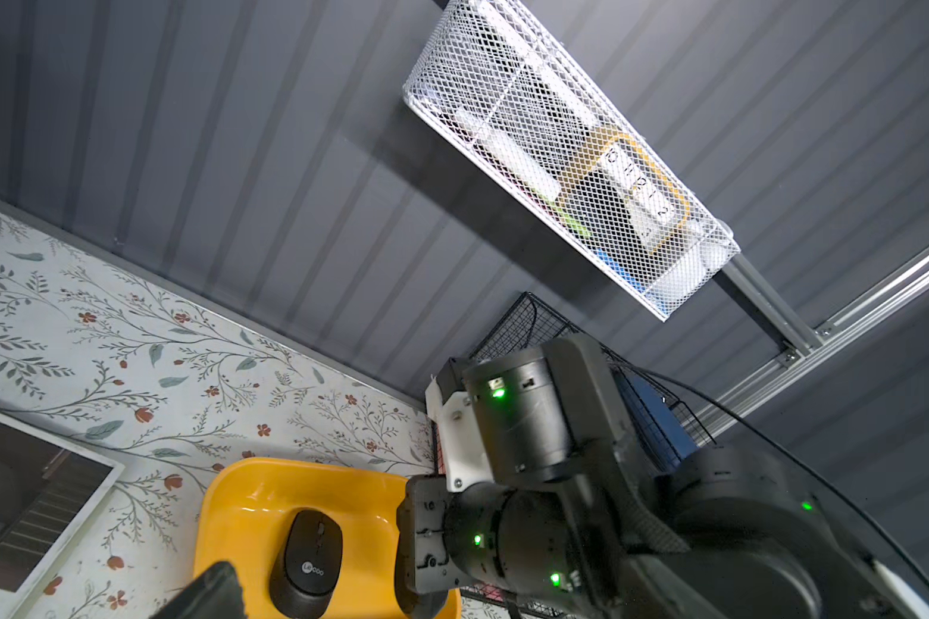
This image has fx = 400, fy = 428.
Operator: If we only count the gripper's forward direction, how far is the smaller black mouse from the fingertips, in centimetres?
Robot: 17.8
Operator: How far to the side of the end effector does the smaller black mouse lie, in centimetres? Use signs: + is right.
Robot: -10.8
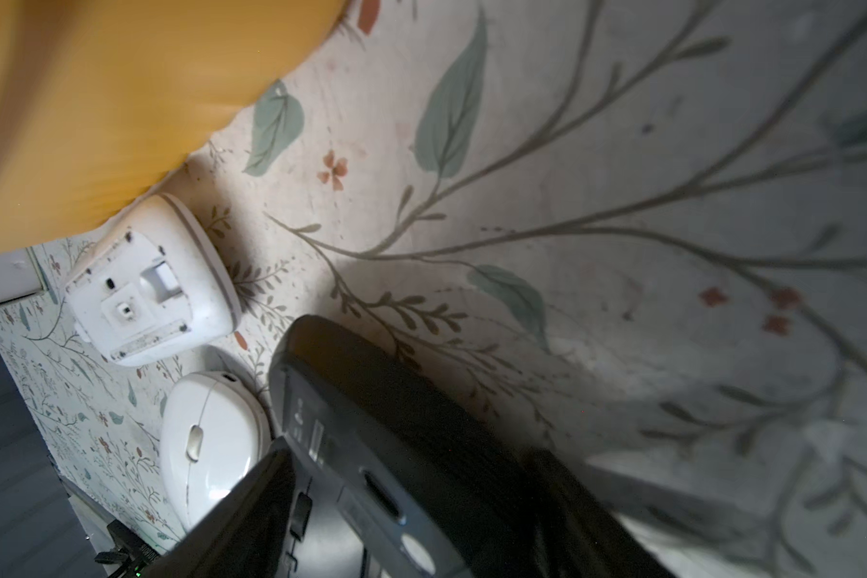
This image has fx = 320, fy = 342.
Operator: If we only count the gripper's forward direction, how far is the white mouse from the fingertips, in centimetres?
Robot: 3.8
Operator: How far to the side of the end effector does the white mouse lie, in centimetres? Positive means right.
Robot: -8.9
